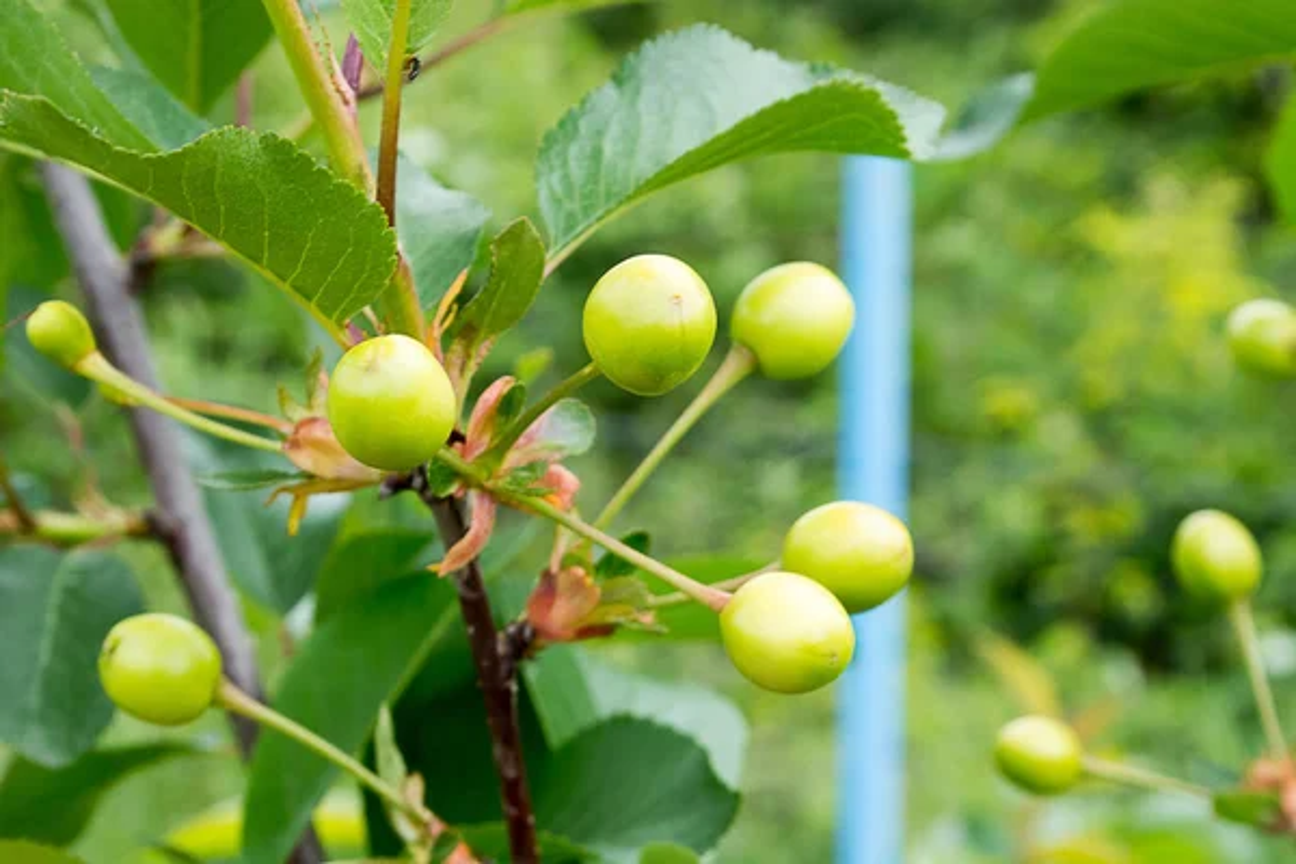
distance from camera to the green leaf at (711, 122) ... 20.6 cm
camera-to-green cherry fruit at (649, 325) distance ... 17.1 cm
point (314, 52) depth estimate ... 17.1 cm
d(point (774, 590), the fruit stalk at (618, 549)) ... 1.4 cm
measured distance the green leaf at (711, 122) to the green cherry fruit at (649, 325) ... 4.2 cm
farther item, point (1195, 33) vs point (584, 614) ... point (1195, 33)
